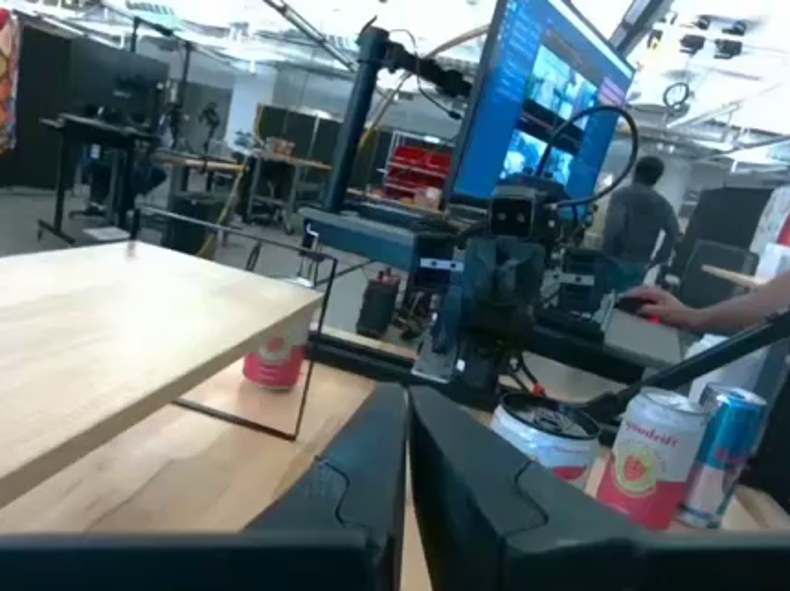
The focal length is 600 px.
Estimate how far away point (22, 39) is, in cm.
500.9
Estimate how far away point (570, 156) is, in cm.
138.7
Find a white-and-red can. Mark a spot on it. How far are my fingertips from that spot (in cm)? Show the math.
Where the fingertips would meet: at (407, 411), depth ~ 11.0 cm
White-and-red can: at (544, 428), depth ~ 30.6 cm
Ahead = object depth - fingertip depth = 30.6 - 11.0 = 19.6 cm
Right of the fingertips ~ 8.9 cm
Down from the fingertips ~ 4.3 cm
Total distance = sqrt(ahead**2 + right**2 + down**2) = sqrt(19.6**2 + 8.9**2 + 4.3**2) = 22.0 cm
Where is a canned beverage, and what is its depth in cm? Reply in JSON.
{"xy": [664, 423], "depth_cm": 52.0}
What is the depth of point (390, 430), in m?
0.084
